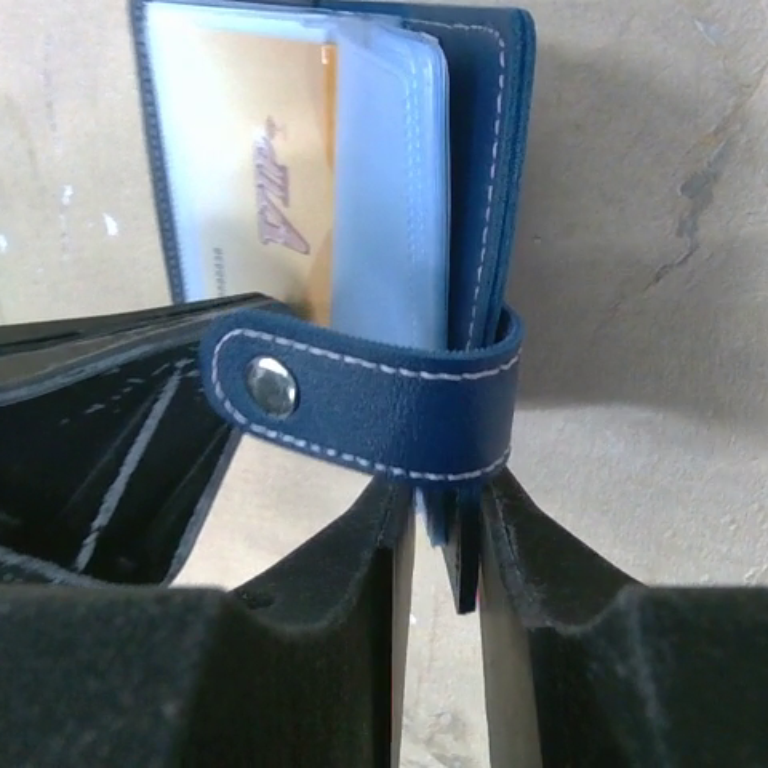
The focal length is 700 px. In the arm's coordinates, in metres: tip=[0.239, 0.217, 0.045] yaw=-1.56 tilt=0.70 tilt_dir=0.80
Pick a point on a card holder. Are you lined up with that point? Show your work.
Card holder: pixel (402, 407)
Going straight down, the gripper lands at: (517, 404)
Gap right in the picture ≈ 0.017 m (measured in the arm's xy plane; from this camera angle, the point appears left of the landing spot)
Gap up in the picture ≈ 0.034 m
Picture right, in the arm's axes = (cos(yaw), sin(yaw)) = (cos(-1.56), sin(-1.56)) = (0.011, -1.000)
Picture up, in the arm's axes = (-sin(yaw), cos(yaw)) = (1.000, 0.011)
Move = gap right × picture right + gap up × picture up = 0.017 × (0.011, -1.000) + 0.034 × (1.000, 0.011) = (0.034, -0.017) m
New position = tip + move = (0.239, 0.217) + (0.034, -0.017) = (0.273, 0.200) m
Length of the move = √(0.034² + (-0.017)²) = 0.038 m
Lined up (within 0.02 m)? 0.038 ≥ 0.02, so no
